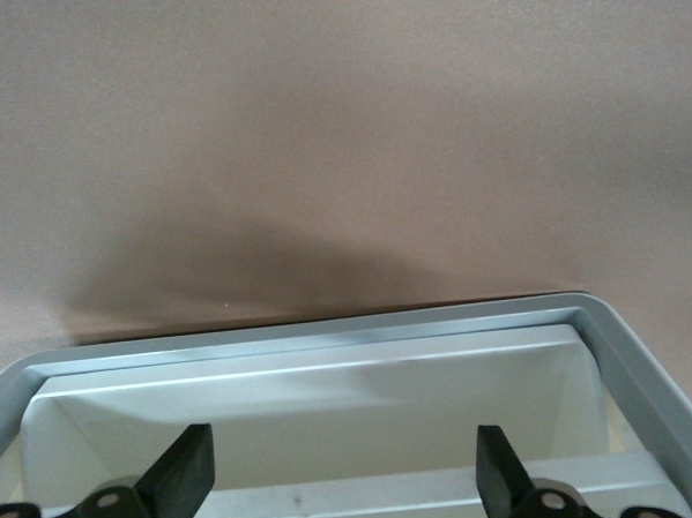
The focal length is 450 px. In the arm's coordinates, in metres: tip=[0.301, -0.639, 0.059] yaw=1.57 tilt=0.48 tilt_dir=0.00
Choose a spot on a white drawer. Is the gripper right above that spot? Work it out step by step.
White drawer: at (325, 404)
Spot straight below the gripper: (345, 450)
Offset right in the image ≈ -0.012 m
Offset up in the image ≈ -0.022 m, ignoring height (the point only appears above the landing spot because of the viewpoint)
Image right, in the arm's axes = (cos(yaw), sin(yaw)) = (cos(1.57), sin(1.57)) = (0.001, 1.000)
Image up, in the arm's axes = (-sin(yaw), cos(yaw)) = (-1.000, 0.001)
Move = offset right × image right + offset up × image up = -0.012 × (0.001, 1.000) + (-0.022) × (-1.000, 0.001) = (0.022, -0.012) m
Goal = tip + move = (0.301, -0.639) + (0.022, -0.012) = (0.323, -0.651) m
Length of the move = √(0.022² + (-0.012)²) = 0.025 m
Lined up (within 0.02 m)? 0.025 ≥ 0.02, so no
